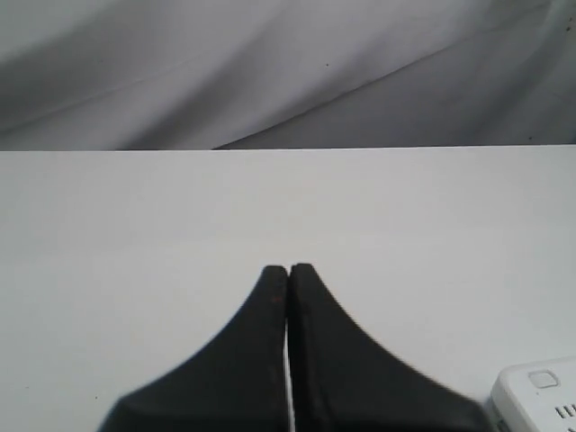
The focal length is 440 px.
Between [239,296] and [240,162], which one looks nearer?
[239,296]

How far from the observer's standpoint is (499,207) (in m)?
0.598

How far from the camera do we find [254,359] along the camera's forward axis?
7.1 centimetres

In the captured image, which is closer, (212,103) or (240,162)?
(240,162)

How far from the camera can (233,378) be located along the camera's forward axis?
64mm

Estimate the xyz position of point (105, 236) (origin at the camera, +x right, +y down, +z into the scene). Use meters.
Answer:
(-0.212, 0.047, 0.524)

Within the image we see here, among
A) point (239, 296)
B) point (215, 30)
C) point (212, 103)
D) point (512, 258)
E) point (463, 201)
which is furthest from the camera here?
point (212, 103)

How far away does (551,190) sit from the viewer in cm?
64.2

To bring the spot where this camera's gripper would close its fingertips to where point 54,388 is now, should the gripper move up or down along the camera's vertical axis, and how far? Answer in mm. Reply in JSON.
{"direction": "down", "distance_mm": 119}

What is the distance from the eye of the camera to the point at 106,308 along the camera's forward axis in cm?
42.5

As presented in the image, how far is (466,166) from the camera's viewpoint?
70.4 cm

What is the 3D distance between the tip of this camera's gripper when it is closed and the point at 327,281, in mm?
351

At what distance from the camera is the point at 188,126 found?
982mm

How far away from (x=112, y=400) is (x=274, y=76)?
738mm

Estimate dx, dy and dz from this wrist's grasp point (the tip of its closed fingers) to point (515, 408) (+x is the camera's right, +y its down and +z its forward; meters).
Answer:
(0.146, 0.105, 0.169)

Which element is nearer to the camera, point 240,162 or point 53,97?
point 240,162

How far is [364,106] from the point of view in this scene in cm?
101.9

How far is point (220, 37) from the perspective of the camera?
88.5cm

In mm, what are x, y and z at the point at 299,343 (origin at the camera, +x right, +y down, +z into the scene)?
(3, 30, 89)

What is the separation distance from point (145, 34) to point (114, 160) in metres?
0.305

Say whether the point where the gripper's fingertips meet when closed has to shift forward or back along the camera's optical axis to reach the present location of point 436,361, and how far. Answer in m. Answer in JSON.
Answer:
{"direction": "forward", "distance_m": 0.256}

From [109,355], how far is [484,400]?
0.999 ft

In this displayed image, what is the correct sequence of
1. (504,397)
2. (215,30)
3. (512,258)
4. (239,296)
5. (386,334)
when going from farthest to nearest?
1. (215,30)
2. (512,258)
3. (239,296)
4. (386,334)
5. (504,397)

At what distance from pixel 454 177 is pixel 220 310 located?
1.386 ft

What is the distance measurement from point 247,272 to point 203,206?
147mm

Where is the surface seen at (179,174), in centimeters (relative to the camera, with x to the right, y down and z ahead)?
(-16.0, -3.3, 66.4)

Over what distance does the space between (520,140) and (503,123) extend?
78 mm
